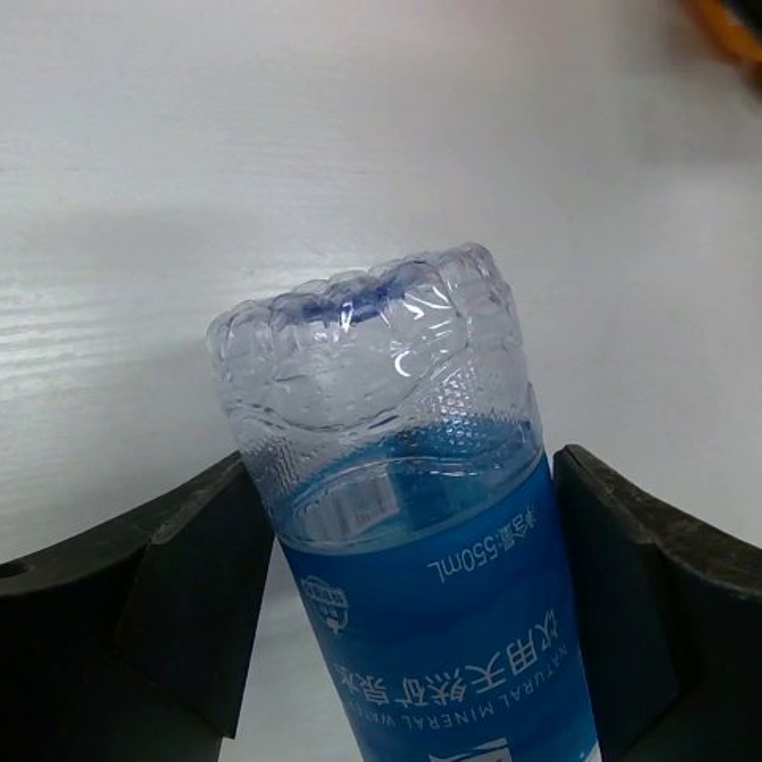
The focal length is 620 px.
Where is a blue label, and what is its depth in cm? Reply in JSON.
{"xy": [448, 631], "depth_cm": 11.0}
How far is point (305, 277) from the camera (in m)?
0.206
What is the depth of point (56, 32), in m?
0.174
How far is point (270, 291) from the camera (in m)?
0.201
